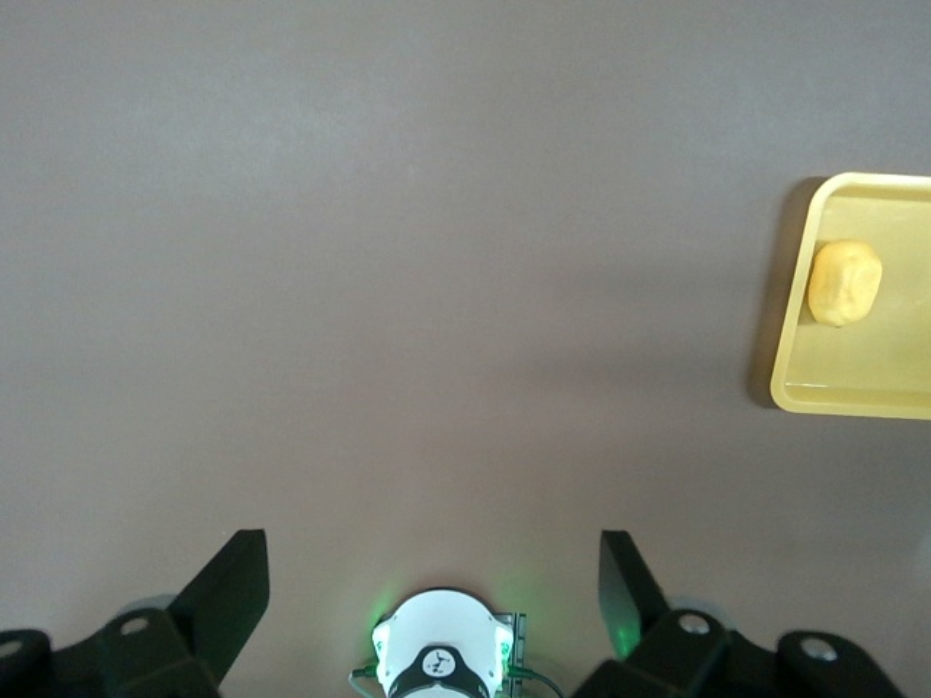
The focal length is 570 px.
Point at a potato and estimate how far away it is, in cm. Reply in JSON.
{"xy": [848, 268], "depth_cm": 56.9}
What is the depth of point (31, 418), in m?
0.682
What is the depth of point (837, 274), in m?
0.573
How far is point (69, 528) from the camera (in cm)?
72.4
